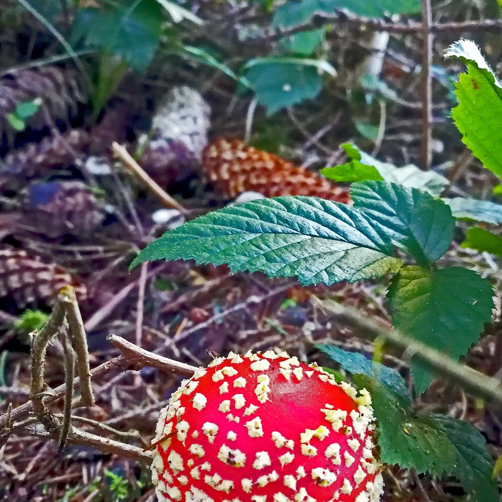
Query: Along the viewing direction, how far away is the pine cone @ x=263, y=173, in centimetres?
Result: That's 36.9 centimetres.
